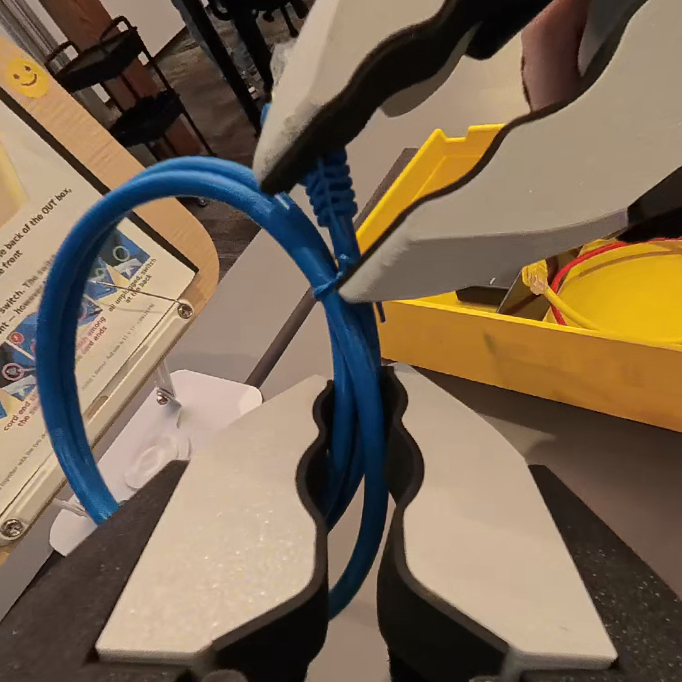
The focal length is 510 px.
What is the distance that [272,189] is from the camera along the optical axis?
0.368ft

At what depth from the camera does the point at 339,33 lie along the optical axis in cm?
10.0

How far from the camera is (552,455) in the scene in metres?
0.352

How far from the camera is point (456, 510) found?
0.080 m

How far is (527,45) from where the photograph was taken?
156 mm

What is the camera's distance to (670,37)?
0.092 meters

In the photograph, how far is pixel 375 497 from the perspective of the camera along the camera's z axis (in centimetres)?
11.8

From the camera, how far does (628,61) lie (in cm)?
9.3

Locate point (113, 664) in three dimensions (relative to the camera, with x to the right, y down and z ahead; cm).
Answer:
(-2.8, 4.0, 5.8)

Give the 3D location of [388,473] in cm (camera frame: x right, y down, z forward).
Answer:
(1.1, 3.0, 10.8)

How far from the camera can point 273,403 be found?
111mm

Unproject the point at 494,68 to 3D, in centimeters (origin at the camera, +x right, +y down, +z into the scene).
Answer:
(23.2, -39.1, 81.1)
